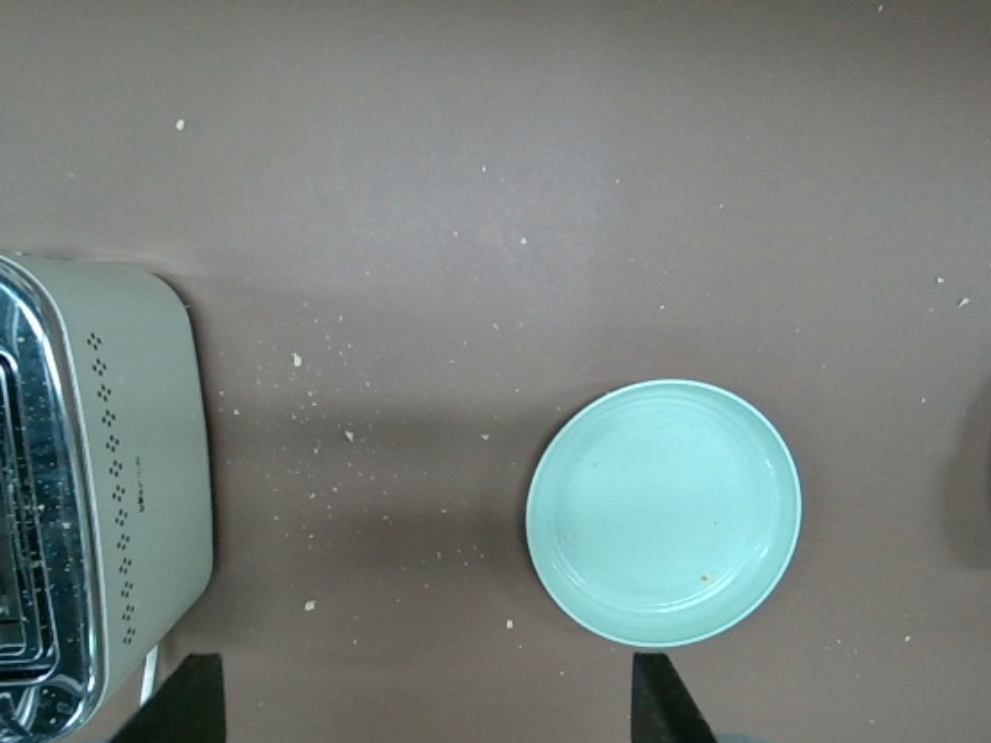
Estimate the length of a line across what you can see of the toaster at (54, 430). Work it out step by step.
True size: about 23.7 cm
Edges: (54, 259), (54, 736)
Apparent size = 736 - 259 = 477 px
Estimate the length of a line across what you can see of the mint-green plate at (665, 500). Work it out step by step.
True size: about 20.0 cm
Edges: (527, 514), (800, 514)
Apparent size = 800 - 527 = 273 px
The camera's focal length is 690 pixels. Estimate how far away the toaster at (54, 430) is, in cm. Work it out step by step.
Distance = focal length * true size / apparent size = 690 * 23.7 / 477 = 34.3 cm
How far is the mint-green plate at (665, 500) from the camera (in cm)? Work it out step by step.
Distance = focal length * true size / apparent size = 690 * 20.0 / 273 = 50.5 cm
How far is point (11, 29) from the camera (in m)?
0.457
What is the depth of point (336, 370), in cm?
49.6
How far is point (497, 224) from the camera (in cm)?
48.4
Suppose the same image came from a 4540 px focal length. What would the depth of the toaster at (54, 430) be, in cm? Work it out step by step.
Distance = focal length * true size / apparent size = 4540 * 23.7 / 477 = 225.6 cm
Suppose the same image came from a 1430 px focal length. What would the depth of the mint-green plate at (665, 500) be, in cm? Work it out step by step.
Distance = focal length * true size / apparent size = 1430 * 20.0 / 273 = 104.8 cm
